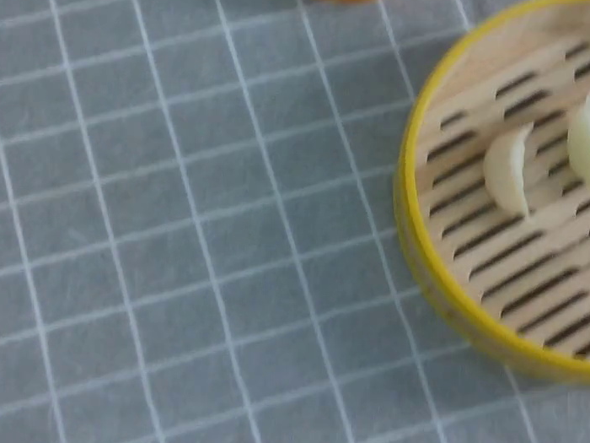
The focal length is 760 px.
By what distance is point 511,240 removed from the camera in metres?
0.414

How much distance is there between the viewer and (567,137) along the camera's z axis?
40.9 centimetres

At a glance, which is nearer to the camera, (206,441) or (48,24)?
(206,441)

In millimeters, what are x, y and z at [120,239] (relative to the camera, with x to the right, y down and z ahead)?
(-97, 10, 443)

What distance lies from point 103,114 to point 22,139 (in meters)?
0.047

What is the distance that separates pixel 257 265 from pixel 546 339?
0.166 meters

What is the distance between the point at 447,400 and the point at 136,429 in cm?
16.7

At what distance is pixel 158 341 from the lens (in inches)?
16.88

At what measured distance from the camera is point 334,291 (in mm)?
430

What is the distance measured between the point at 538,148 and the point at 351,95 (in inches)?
4.52

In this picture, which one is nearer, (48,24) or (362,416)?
(362,416)

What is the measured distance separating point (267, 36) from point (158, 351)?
0.645ft

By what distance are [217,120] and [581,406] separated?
26.6 centimetres

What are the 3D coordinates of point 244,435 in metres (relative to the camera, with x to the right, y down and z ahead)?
(-0.027, 0.115, 0.414)

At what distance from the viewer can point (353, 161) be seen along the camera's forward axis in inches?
17.62

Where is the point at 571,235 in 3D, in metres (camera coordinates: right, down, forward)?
(0.155, 0.008, 0.414)

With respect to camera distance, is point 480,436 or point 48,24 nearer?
point 480,436

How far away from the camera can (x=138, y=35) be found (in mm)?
473

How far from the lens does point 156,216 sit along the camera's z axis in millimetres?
446

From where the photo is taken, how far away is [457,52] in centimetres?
39.4

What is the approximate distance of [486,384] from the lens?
1.354 feet
